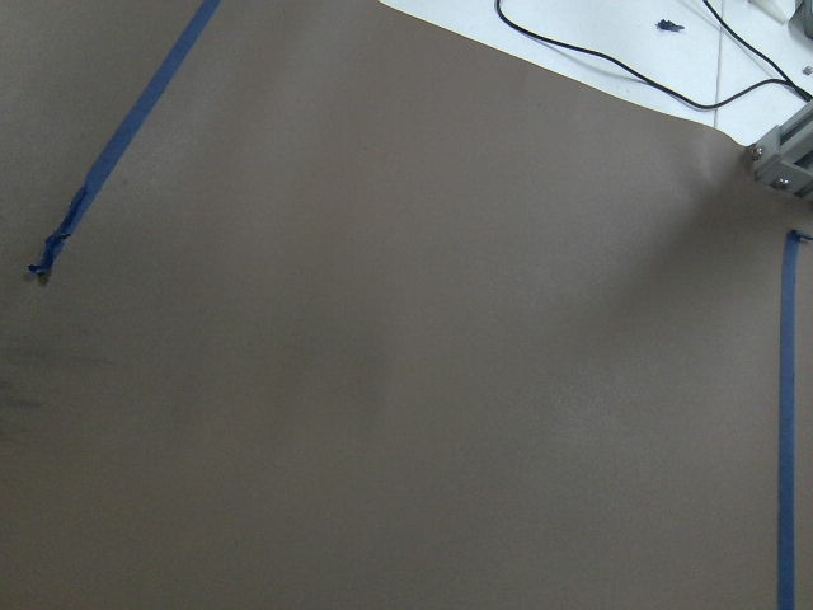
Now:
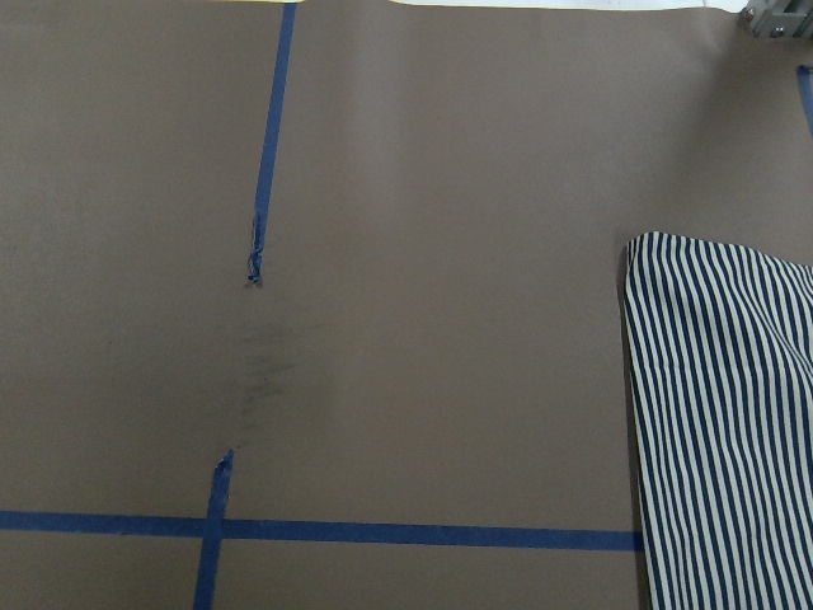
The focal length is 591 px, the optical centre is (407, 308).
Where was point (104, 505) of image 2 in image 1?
out of view
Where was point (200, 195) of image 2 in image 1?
[22, 139]
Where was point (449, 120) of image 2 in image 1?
[375, 153]
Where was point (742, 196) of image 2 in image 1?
[683, 361]
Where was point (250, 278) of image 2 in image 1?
[33, 269]
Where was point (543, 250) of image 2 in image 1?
[426, 352]
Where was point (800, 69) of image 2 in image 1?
[792, 233]
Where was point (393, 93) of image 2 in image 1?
[321, 98]
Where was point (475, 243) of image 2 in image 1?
[347, 316]
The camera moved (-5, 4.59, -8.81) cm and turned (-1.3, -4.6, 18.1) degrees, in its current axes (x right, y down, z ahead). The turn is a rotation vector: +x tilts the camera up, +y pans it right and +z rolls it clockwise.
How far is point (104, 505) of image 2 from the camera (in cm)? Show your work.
Same point in image 1: out of view, so can't triangulate
Depth ~ 32.4 cm
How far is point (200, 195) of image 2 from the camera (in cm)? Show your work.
Same point in image 1: (22, 139)
Lens distortion: small
With the camera's turn undone = (22, 139) rotated by (1.3, 4.6, -18.1) degrees = (51, 249)
Parallax in x = 51 - 200 = -149 px
Pixels from centre = 51 - 407 = -356 px
Depth = (focal length * move right - pixels from centre * move ahead) / parallax = (591 * (-5) - (-356) * (-8.81)) / (-149) = (-2955 - 3136.36) / (-149) = -6091.36 / (-149) = 40.9 cm
